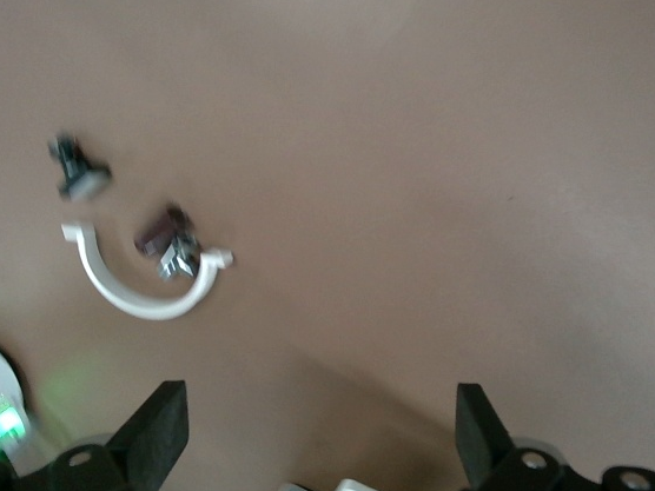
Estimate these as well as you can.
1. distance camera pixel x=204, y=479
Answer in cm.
65.3 centimeters
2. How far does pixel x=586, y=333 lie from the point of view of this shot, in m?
0.472 meters
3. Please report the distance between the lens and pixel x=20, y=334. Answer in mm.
632 millimeters
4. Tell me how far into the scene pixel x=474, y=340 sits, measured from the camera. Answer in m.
0.501 meters
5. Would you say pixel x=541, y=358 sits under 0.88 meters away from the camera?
yes
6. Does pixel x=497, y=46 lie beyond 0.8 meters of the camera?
no
